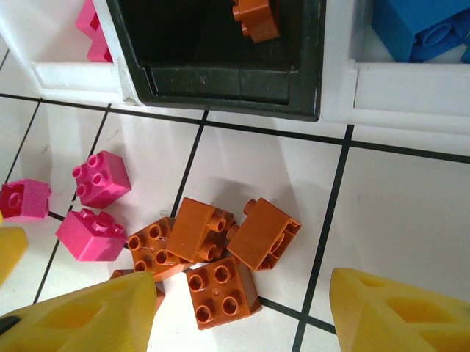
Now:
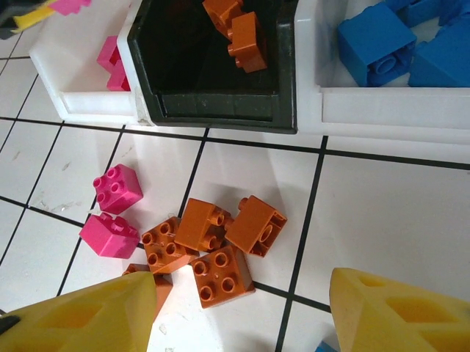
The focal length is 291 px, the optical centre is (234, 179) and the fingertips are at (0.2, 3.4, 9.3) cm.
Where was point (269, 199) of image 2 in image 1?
[280, 199]
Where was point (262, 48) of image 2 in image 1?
[275, 10]
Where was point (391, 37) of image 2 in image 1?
out of view
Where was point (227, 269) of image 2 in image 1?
[229, 285]
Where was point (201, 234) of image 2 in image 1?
[198, 242]
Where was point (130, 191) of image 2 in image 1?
[115, 183]
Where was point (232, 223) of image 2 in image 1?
[236, 231]
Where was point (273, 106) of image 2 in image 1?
[291, 86]
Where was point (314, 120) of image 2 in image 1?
[344, 105]
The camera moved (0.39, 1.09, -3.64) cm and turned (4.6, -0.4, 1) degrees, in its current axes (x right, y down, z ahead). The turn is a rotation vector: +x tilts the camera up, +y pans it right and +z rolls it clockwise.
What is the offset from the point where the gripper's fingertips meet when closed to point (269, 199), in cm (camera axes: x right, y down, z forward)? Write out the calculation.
In image 1: (280, 199)
Lens distortion: small
With the camera's turn undone = (280, 199) rotated by (-4.6, 0.4, -1) degrees = (283, 222)
Disparity in y = 222 - 199 = 23 px
Pixels from centre = 222 - 179 = 43 px
Depth = (focal length * move down - pixels from centre * move ahead) / disparity = (291 * 1.09 - 43 * (-3.64)) / 23 = (317.19 - (-156.52)) / 23 = 473.71 / 23 = 20.6 cm
Right of the camera = (x - centre x) * depth / focal length = (269 - 234) * 20.6 / 291 = 2.5 cm
Down from the camera = (y - centre y) * depth / focal length = (199 - 179) * 20.6 / 291 = 1.4 cm
From the fingertips = (right, down, depth) - fingertips = (2.5, 1.4, 20.6) - (0.2, 3.4, 9.3) = (2.3, -2.0, 11.3) cm
Between the fingers? no
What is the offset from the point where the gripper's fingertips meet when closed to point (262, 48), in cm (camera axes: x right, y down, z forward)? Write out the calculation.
In image 1: (275, 10)
Lens distortion: small
With the camera's turn undone = (275, 10) rotated by (-4.6, 0.4, -1) degrees = (273, 39)
Disparity in x = 273 - 262 = 11 px
Pixels from centre = 273 - 234 = 39 px
Depth = (focal length * move right - pixels from centre * move ahead) / disparity = (291 * 0.39 - 39 * (-3.64)) / 11 = (113.49 - (-141.96)) / 11 = 255.45 / 11 = 23.2 cm
Right of the camera = (x - centre x) * depth / focal length = (262 - 234) * 23.2 / 291 = 2.2 cm
Down from the camera = (y - centre y) * depth / focal length = (48 - 179) * 23.2 / 291 = -10.4 cm
From the fingertips = (right, down, depth) - fingertips = (2.2, -10.4, 23.2) - (0.2, 3.4, 9.3) = (2.0, -13.8, 13.9) cm
Between the fingers? no
